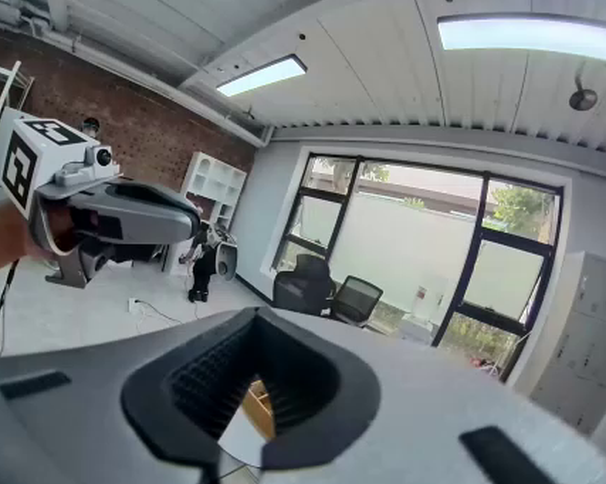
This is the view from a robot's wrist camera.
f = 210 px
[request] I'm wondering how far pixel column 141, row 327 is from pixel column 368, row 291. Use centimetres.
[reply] approx. 244 cm
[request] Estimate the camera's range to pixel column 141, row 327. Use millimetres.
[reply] approx. 1638 mm
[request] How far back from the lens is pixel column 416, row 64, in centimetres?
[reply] approx. 138 cm
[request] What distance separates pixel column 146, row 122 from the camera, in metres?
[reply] approx. 2.30 m
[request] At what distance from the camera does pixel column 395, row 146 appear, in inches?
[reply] approx. 101 in
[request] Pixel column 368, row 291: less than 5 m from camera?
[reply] yes
